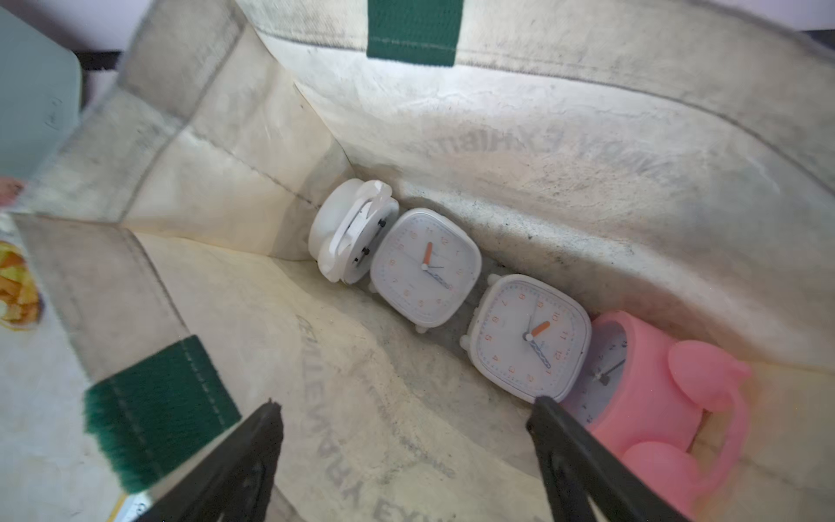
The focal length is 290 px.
How far forward, along the gripper's axis, is the white round clock at column 526, row 341 from the tips of the jaws? [mm]
132 mm
State the lateral offset of the white round clock at column 526, row 341 with respect to the gripper tips. [mm]
right: 102 mm
